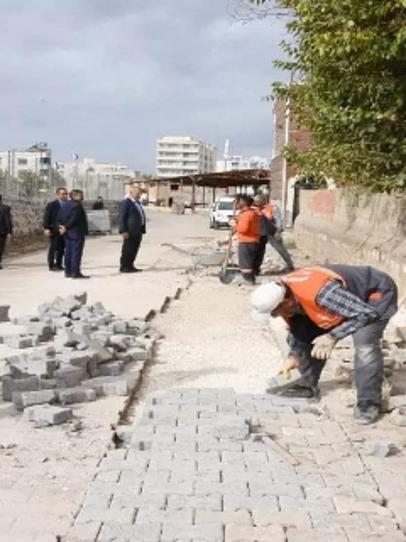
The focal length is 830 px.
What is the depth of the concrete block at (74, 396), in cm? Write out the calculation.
Endpoints: (56, 398), (96, 392)
True span: about 29.7 cm
Span in the image = sqrt((96 - 56)^2 + (398 - 392)^2) = 40 px
Distance = focal length * true span / span in the image = 830 * 29.7 / 40 = 616.3 cm
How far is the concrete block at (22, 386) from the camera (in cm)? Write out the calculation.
Endpoints: (1, 389), (39, 387)
True span: about 28.6 cm
Span in the image = sqrt((39 - 1)^2 + (389 - 387)^2) = 38 px
Distance = focal length * true span / span in the image = 830 * 28.6 / 38 = 624.7 cm
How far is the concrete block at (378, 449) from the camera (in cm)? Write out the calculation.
Endpoints: (361, 449), (399, 449)
True span: about 22.8 cm
Span in the image = 399 - 361 = 38 px
Distance = focal length * true span / span in the image = 830 * 22.8 / 38 = 498.0 cm
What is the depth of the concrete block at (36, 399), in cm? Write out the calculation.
Endpoints: (11, 401), (55, 395)
True span: about 31.2 cm
Span in the image = sqrt((55 - 11)^2 + (401 - 395)^2) = 44 px
Distance = focal length * true span / span in the image = 830 * 31.2 / 44 = 588.5 cm
